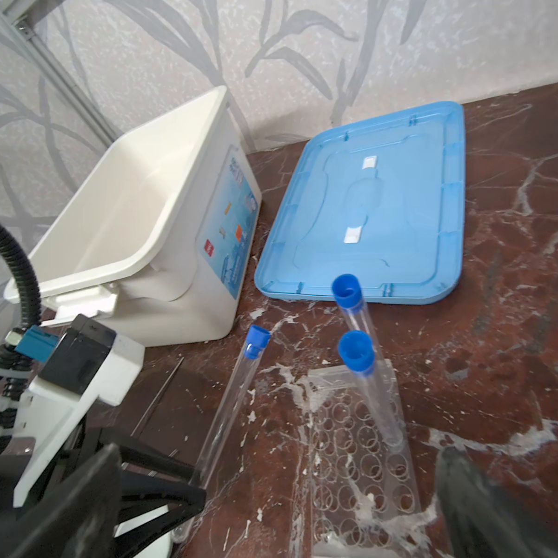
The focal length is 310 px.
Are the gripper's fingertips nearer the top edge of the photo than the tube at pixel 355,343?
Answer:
No.
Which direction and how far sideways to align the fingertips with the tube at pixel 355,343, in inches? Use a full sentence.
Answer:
The lateral shift required before the jaws line up with the tube at pixel 355,343 is 1.6 inches right.
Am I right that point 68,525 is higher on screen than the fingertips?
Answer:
No.
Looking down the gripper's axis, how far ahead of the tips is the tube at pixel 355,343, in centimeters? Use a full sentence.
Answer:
Ignoring sideways offset, the tube at pixel 355,343 is ahead of the fingertips along the approach axis by 6.0 centimeters.
